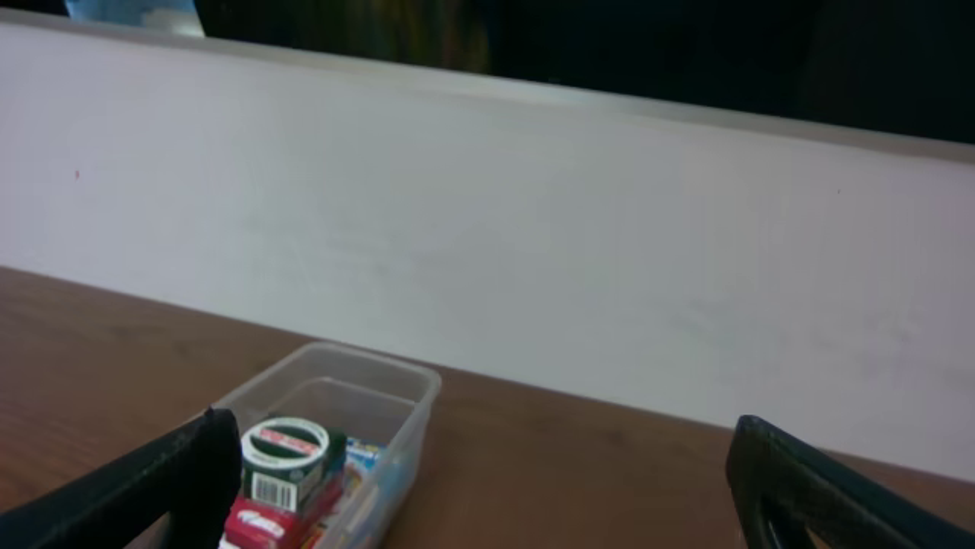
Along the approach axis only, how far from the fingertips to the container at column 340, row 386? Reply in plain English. The container at column 340, row 386 is 0.29 m ahead.
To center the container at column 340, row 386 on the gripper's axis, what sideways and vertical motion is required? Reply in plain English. The gripper should go 0.13 m left and 0.20 m down.
